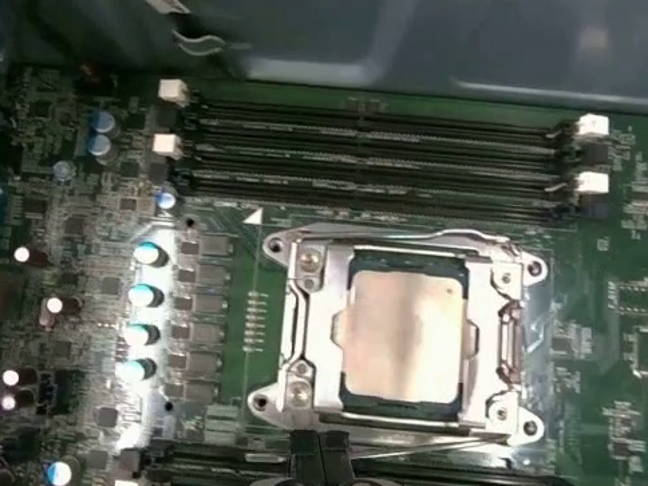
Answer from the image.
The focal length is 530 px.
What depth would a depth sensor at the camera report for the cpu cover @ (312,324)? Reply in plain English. Looking through the camera, the cpu cover @ (312,324) is about 18.4 centimetres away.
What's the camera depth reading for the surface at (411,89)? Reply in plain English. Measured from the camera, the surface at (411,89) is 20.4 centimetres away.
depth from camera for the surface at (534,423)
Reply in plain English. The estimated depth of the surface at (534,423) from the camera is 19.0 centimetres.
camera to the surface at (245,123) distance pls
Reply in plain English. The camera depth at the surface at (245,123) is 19.7 centimetres.
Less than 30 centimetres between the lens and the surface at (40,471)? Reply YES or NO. YES
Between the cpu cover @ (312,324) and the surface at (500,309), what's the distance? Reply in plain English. From the cpu cover @ (312,324) to the surface at (500,309) it is 6.6 centimetres.
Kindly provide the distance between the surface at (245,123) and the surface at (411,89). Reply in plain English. The 3D distance between the surface at (245,123) and the surface at (411,89) comes to 6.4 centimetres.
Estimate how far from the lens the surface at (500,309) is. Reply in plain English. The surface at (500,309) is at a depth of 19.0 centimetres.
